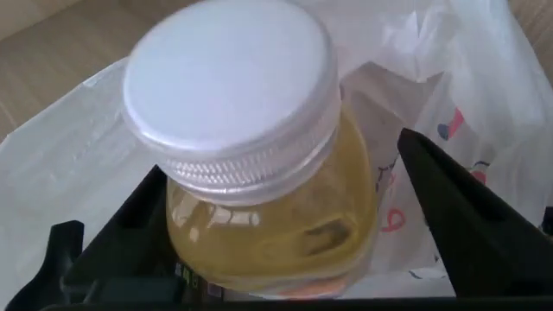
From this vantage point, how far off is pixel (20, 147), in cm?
16.3

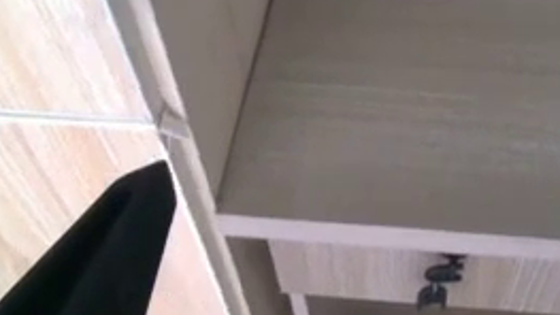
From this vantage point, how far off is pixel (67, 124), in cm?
41.7

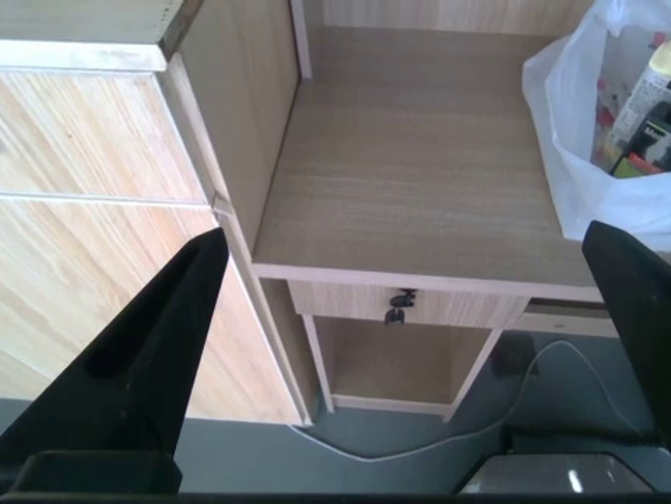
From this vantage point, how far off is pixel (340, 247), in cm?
49.9

